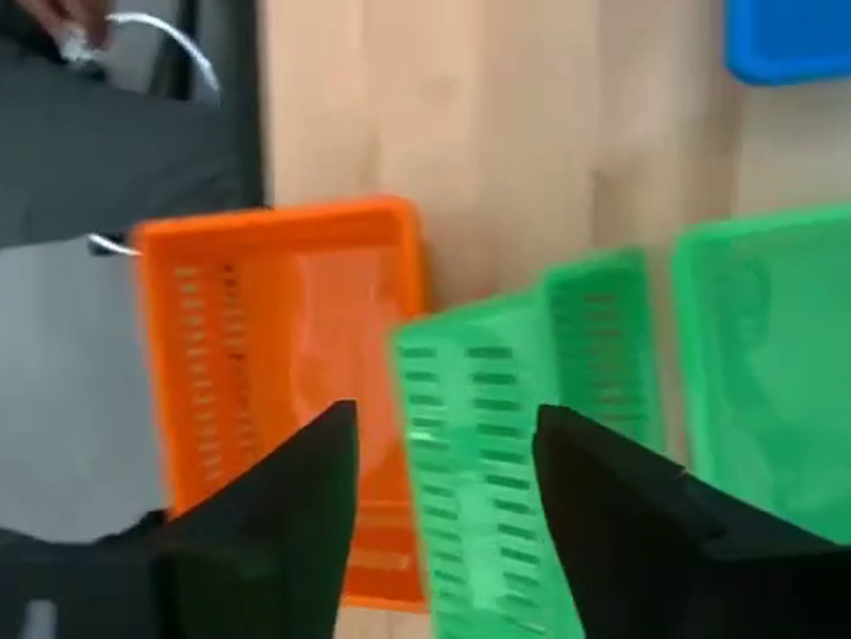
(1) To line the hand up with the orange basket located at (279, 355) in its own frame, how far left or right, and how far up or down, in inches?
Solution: 3 in left and 2 in down.
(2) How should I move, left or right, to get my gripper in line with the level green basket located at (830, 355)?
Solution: Right.
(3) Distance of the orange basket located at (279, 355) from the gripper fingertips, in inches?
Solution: 7 in.
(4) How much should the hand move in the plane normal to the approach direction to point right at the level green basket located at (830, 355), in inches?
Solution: 5 in right and 1 in down.
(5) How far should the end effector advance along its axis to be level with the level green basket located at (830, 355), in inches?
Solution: 3 in.
